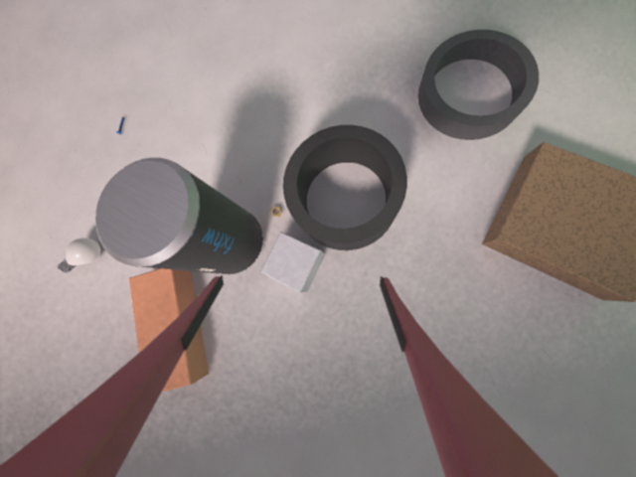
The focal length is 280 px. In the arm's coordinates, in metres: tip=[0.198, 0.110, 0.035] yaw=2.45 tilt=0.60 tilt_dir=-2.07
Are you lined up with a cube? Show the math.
Cube: at (292, 262)
Spot straight below the gripper: (327, 282)
Error right in the image ≈ -0.025 m
Error up in the image ≈ 0.016 m
Image right, in the arm's axes = (cos(yaw), sin(yaw)) = (cos(2.45), sin(2.45)) = (-0.770, 0.638)
Image up, in the arm's axes = (-sin(yaw), cos(yaw)) = (-0.638, -0.770)
Move = error right * image right + error up * image up = -0.025 * (-0.770, 0.638) + 0.016 * (-0.638, -0.770) = (0.009, -0.028) m
Target = tip + move = (0.198, 0.110) + (0.009, -0.028) = (0.207, 0.082) m
Length of the move = sqrt(0.009^2 + (-0.028)^2) = 0.029 m
Lined up (within 0.02 m)? 0.029 >= 0.02, so no
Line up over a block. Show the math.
Block: at (159, 310)
Spot straight below the gripper: (327, 282)
Error right in the image ≈ -0.144 m
Error up in the image ≈ -0.026 m
Image right, in the arm's axes = (cos(yaw), sin(yaw)) = (cos(2.45), sin(2.45)) = (-0.770, 0.638)
Image up, in the arm's axes = (-sin(yaw), cos(yaw)) = (-0.638, -0.770)
Move = error right * image right + error up * image up = -0.144 * (-0.770, 0.638) + (-0.026) * (-0.638, -0.770) = (0.127, -0.072) m
Target = tip + move = (0.198, 0.110) + (0.127, -0.072) = (0.325, 0.038) m
Length of the move = sqrt(0.127^2 + (-0.072)^2) = 0.146 m
Lined up to begin with (within 0.02 m)? 0.146 >= 0.02, so no
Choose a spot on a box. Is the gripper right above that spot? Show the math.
Box: at (570, 223)
Spot straight below the gripper: (327, 282)
Error right in the image ≈ 0.190 m
Error up in the image ≈ 0.046 m
Image right, in the arm's axes = (cos(yaw), sin(yaw)) = (cos(2.45), sin(2.45)) = (-0.770, 0.638)
Image up, in the arm's axes = (-sin(yaw), cos(yaw)) = (-0.638, -0.770)
Move = error right * image right + error up * image up = 0.190 * (-0.770, 0.638) + 0.046 * (-0.638, -0.770) = (-0.176, 0.086) m
Target = tip + move = (0.198, 0.110) + (-0.176, 0.086) = (0.022, 0.196) m
Length of the move = sqrt((-0.176)^2 + 0.086^2) = 0.196 m
Lined up (within 0.02 m)? 0.196 >= 0.02, so no
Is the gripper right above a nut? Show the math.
Nut: at (273, 210)
Spot straight below the gripper: (327, 282)
Error right in the image ≈ -0.052 m
Error up in the image ≈ 0.070 m
Image right, in the arm's axes = (cos(yaw), sin(yaw)) = (cos(2.45), sin(2.45)) = (-0.770, 0.638)
Image up, in the arm's axes = (-sin(yaw), cos(yaw)) = (-0.638, -0.770)
Move = error right * image right + error up * image up = -0.052 * (-0.770, 0.638) + 0.070 * (-0.638, -0.770) = (-0.005, -0.087) m
Target = tip + move = (0.198, 0.110) + (-0.005, -0.087) = (0.193, 0.023) m
Length of the move = sqrt((-0.005)^2 + (-0.087)^2) = 0.087 m
Lined up (within 0.02 m)? 0.087 >= 0.02, so no
